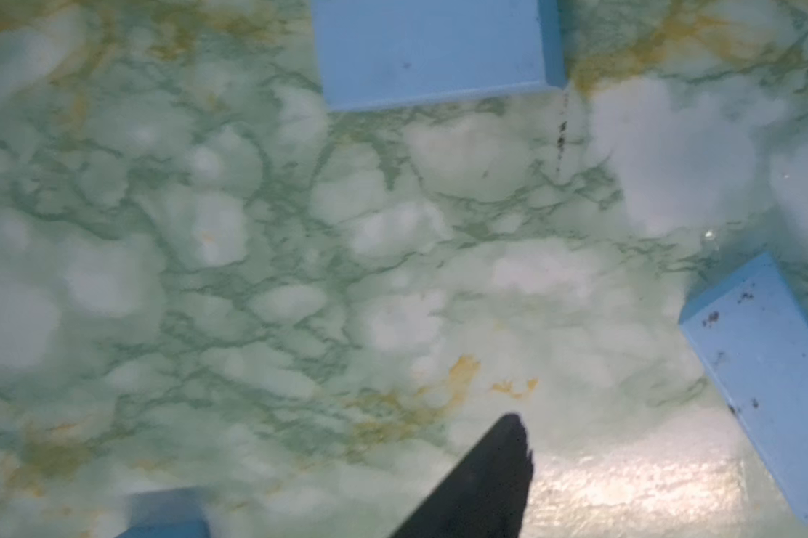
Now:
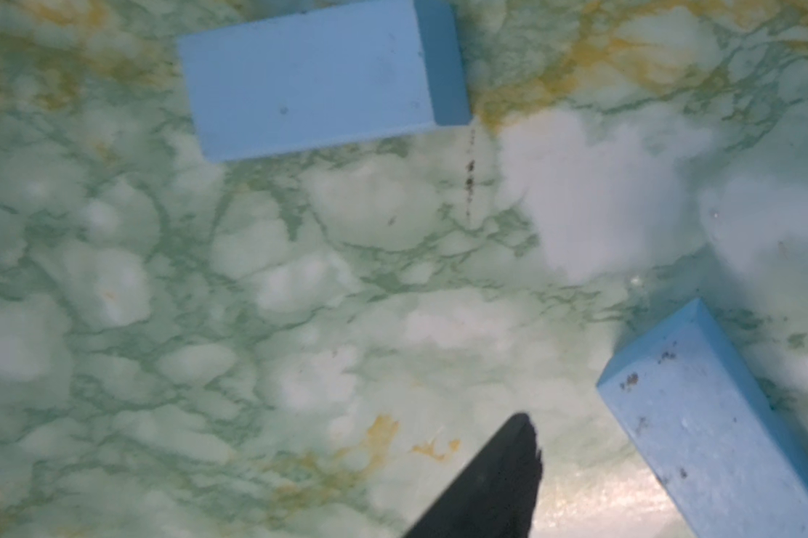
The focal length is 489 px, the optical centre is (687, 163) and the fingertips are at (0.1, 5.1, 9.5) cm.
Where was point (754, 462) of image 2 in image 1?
out of view
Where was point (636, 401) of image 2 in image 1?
[715, 336]
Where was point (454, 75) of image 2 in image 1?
[556, 42]
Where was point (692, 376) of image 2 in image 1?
[768, 315]
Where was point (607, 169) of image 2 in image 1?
[689, 133]
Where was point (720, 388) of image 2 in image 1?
[792, 326]
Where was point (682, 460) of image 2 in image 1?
[754, 391]
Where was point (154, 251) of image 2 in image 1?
[254, 196]
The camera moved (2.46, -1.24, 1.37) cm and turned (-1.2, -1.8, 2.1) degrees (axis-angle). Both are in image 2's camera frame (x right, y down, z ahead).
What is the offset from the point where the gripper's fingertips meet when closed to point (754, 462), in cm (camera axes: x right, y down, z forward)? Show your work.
Same point in image 1: out of view, so can't triangulate
Depth by eye ~ 11.1 cm
Right of the camera ~ 1.5 cm
Down from the camera ~ 6.3 cm
From the fingertips = (right, down, depth) - fingertips = (1.5, 6.3, 11.1) - (0.1, 5.1, 9.5) = (1.4, 1.2, 1.6) cm
If I closed now, would that point be between the fingertips? no
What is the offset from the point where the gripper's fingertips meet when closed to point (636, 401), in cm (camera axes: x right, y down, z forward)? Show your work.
Same point in image 1: (715, 336)
Lens distortion: small
Without the rotation = (715, 336) rotated by (1.2, 1.8, -2.1) degrees = (736, 324)
Disparity in x = 736 - 636 = 100 px
Pixels from centre = 736 - 687 = 49 px
Depth = (focal length * move right - pixels from centre * move ahead) / disparity = (489 * 2.46 - 49 * 1.37) / 100 = (1202.94 - 67.13) / 100 = 1135.81 / 100 = 11.4 cm
Right of the camera ~ -1.2 cm
Down from the camera ~ 5.1 cm
From the fingertips = (right, down, depth) - fingertips = (-1.2, 5.1, 11.4) - (0.1, 5.1, 9.5) = (-1.3, 0.0, 1.9) cm
If I closed now, would that point be between the fingertips? no
